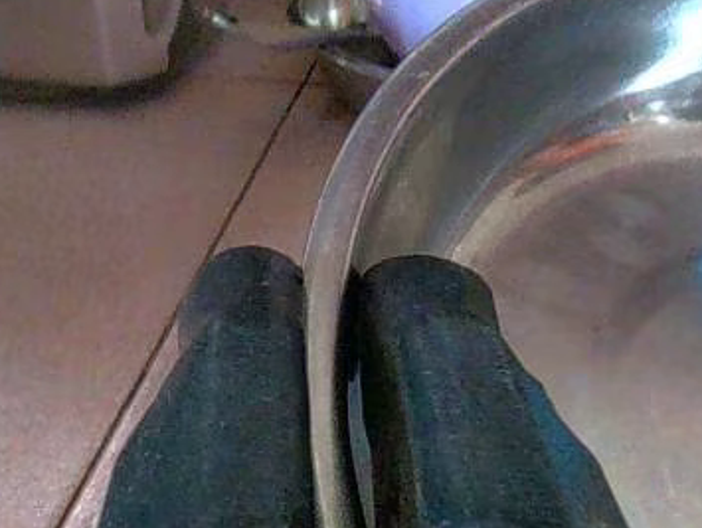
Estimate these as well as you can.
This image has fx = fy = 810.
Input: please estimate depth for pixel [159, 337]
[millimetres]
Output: 196mm
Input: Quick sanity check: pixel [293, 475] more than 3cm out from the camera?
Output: Yes
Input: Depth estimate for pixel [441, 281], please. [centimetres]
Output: 8.9cm
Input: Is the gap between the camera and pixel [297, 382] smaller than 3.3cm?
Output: No
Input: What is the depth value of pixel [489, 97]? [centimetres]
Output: 13.2cm
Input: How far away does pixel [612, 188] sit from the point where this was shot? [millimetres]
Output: 152mm
